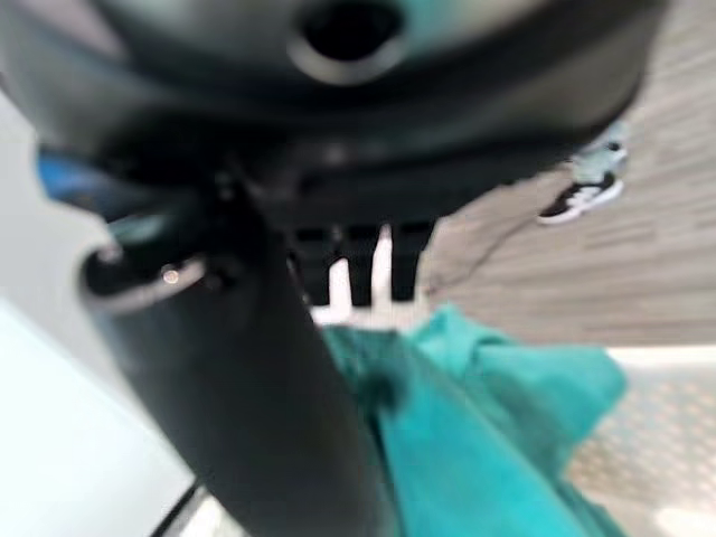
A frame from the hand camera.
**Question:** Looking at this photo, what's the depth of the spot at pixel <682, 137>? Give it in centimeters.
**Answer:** ~104.7 cm

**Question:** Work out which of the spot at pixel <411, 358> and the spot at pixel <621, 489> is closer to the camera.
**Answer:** The spot at pixel <411, 358>

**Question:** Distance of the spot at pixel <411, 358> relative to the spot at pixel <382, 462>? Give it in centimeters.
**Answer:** ~3.1 cm

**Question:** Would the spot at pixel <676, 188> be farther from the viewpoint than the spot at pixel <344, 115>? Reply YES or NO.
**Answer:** YES

